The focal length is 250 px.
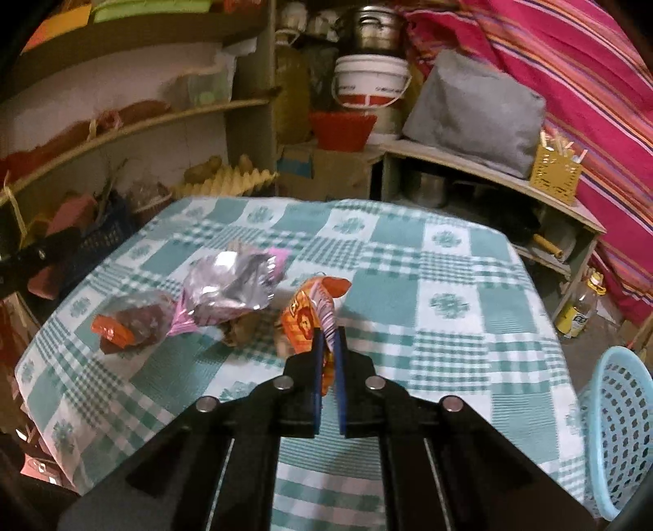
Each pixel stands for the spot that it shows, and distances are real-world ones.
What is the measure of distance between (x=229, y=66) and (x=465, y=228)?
2.844 feet

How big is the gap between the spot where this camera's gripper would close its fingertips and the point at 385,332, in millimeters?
121

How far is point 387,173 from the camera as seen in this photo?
752 mm

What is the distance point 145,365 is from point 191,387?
6.2cm

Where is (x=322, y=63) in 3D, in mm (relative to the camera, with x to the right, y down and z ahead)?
(-25, -893, 834)

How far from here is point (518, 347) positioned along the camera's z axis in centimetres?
20.2

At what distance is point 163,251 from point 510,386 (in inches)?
19.48

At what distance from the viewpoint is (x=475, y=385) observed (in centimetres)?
17.8

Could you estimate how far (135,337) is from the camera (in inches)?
6.73

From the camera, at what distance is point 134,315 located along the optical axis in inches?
7.40

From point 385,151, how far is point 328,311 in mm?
720

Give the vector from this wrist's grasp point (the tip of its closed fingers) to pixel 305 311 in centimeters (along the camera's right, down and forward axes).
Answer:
(-1.4, -1.1, 1.5)

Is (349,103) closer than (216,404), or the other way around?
(216,404)

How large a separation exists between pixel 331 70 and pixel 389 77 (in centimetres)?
30.0

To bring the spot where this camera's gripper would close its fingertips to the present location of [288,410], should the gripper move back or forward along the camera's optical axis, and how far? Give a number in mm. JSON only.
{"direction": "back", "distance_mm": 61}

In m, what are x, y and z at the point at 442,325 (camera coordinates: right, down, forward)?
(0.119, 0.061, 0.238)

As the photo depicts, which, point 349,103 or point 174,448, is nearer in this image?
point 174,448

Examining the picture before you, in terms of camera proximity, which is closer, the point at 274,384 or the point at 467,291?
the point at 274,384

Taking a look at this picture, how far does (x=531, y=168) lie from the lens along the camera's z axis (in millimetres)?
525

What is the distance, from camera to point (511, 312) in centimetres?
24.2

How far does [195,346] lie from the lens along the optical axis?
21.5 centimetres

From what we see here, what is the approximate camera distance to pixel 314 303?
0.469ft

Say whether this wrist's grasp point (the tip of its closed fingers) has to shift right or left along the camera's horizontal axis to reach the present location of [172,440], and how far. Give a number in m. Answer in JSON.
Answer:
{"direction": "left", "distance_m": 0.043}

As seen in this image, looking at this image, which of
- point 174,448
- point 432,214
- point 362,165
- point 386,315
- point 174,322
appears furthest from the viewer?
point 362,165

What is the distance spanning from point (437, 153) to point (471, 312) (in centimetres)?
61.7

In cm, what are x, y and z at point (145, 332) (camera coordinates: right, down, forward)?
(-17.9, 6.4, 19.4)

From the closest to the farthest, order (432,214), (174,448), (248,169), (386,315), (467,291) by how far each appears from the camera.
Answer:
(174,448) < (386,315) < (467,291) < (432,214) < (248,169)
